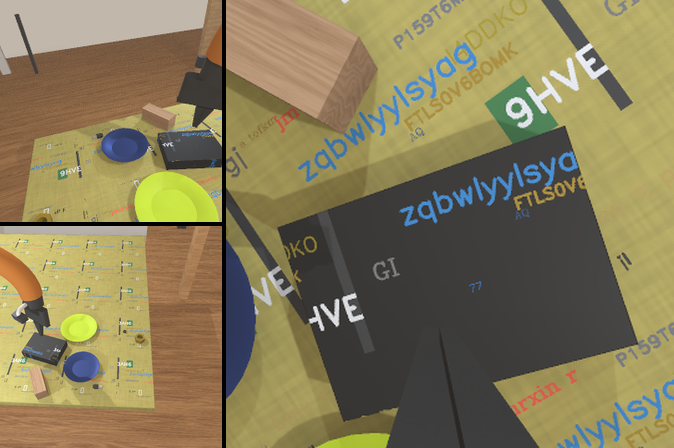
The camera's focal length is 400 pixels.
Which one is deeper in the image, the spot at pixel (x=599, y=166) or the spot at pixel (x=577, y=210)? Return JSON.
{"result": "spot at pixel (x=599, y=166)"}
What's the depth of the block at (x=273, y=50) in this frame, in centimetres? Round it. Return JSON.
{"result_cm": 18}
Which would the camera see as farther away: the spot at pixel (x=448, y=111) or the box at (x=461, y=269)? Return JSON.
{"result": "spot at pixel (x=448, y=111)"}
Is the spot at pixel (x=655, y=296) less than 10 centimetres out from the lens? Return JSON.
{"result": false}
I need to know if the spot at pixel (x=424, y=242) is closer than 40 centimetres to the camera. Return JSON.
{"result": true}
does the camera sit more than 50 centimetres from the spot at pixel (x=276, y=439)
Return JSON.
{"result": false}
